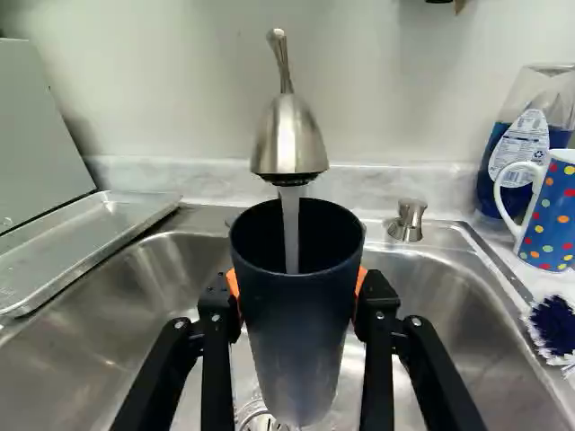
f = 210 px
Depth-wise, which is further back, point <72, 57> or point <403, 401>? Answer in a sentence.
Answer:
Ranking point <72, 57> and point <403, 401> by depth, the farther comes out as point <72, 57>.
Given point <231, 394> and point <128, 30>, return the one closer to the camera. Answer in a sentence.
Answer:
Between point <231, 394> and point <128, 30>, the one that comes first in depth is point <231, 394>.
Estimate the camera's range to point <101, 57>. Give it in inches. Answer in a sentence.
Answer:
Point <101, 57> sits 15.7 inches from the camera.
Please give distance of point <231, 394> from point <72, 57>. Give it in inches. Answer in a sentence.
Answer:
The distance from point <231, 394> to point <72, 57> is 26.4 inches.
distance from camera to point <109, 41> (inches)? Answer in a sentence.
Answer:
By my estimate, point <109, 41> is 15.1 inches from the camera.
